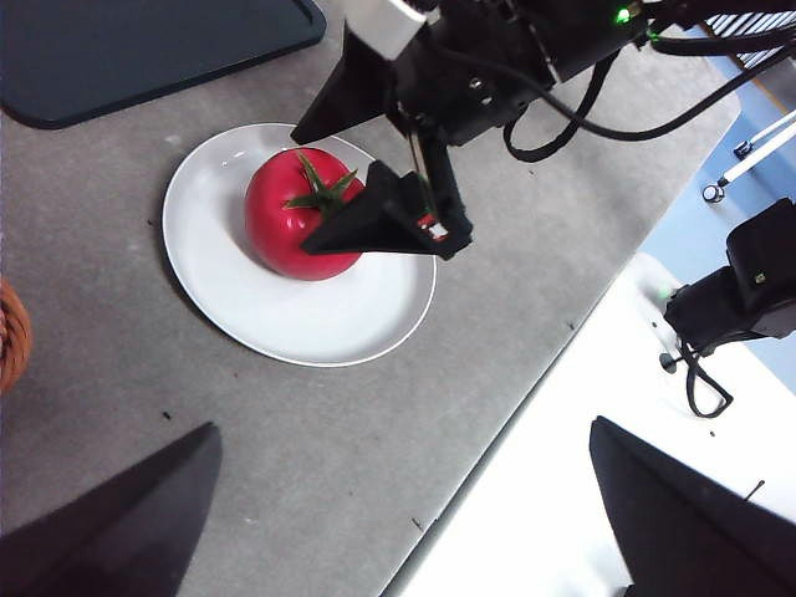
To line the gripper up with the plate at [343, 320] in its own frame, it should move 4.4 centimetres to the left and 7.7 centimetres down.
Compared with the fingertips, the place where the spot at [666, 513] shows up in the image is lower.
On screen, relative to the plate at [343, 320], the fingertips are lower.
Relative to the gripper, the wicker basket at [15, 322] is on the left.
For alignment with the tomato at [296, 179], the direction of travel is left.
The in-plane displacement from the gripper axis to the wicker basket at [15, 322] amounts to 16.8 centimetres to the left and 2.3 centimetres down.
